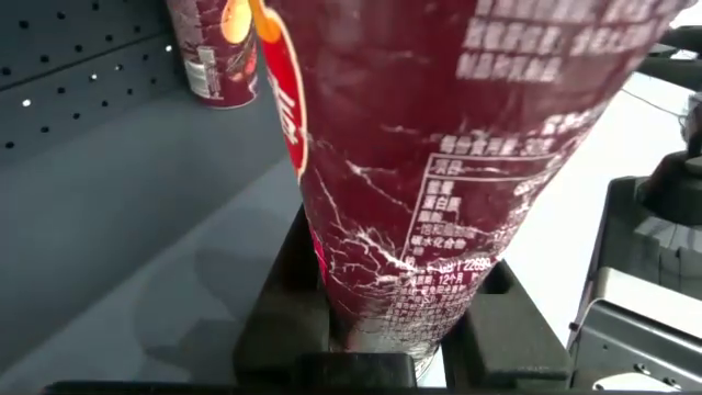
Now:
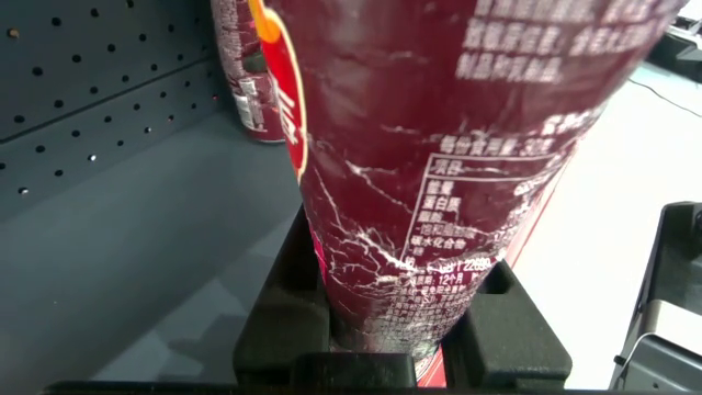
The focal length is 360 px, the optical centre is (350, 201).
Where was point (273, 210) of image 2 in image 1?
[235, 181]
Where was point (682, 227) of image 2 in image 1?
[626, 199]
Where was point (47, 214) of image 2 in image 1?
out of view
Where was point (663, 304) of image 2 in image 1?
[610, 271]
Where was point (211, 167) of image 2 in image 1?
[172, 141]
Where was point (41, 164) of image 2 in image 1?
out of view
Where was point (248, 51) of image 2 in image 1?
[207, 19]
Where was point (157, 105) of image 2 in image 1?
[114, 78]
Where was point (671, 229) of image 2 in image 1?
[617, 202]
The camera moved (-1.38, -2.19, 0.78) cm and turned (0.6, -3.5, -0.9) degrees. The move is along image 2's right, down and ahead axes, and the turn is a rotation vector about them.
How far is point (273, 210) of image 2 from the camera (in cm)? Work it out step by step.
In image 1: (235, 181)
Lens distortion: small
With the camera's turn undone = (235, 181) rotated by (-0.6, 3.5, 0.9) degrees = (259, 183)
Parallax in y = 183 - 210 = -27 px
Pixels from centre = 183 - 201 = -18 px
Depth = (focal length * move down - pixels from centre * move ahead) / parallax = (360 * (-2.19) - (-18) * 0.78) / (-27) = (-788.4 - (-14.04)) / (-27) = -774.36 / (-27) = 28.7 cm
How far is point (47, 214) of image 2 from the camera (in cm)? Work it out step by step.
In image 1: out of view, so can't triangulate
Estimated depth ≈ 26.6 cm
